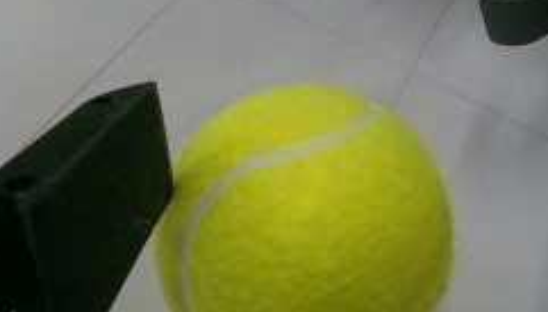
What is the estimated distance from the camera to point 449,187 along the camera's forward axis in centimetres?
16.1

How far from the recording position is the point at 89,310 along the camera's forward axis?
0.073 meters

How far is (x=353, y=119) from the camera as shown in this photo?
3.34 inches

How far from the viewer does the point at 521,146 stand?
6.73 inches

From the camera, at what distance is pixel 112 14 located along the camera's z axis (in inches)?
7.50

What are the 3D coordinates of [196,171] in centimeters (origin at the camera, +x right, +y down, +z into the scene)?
(-1.3, 0.3, 8.7)

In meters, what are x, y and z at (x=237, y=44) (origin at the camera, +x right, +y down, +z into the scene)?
(-0.013, -0.041, 0.187)

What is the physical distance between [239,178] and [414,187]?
0.100 feet

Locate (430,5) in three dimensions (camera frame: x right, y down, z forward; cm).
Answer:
(6.8, -6.5, 20.4)

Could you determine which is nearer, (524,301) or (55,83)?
(524,301)

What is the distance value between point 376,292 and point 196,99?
10.9 centimetres

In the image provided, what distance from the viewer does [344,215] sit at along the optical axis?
0.083 m

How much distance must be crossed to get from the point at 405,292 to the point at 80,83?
13.3cm

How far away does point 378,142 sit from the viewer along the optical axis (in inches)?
3.46

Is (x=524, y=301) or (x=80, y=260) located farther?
(x=524, y=301)

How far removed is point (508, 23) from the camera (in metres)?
0.136

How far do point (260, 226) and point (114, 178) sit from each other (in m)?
0.024

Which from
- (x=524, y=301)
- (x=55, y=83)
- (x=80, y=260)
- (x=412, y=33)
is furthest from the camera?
(x=412, y=33)

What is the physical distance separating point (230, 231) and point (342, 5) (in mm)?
142

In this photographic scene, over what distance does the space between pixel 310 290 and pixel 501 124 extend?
12.7 centimetres

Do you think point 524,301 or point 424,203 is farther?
point 524,301

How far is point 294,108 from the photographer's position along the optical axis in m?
0.085

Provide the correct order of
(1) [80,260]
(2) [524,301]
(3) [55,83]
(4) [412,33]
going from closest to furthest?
(1) [80,260] → (2) [524,301] → (3) [55,83] → (4) [412,33]
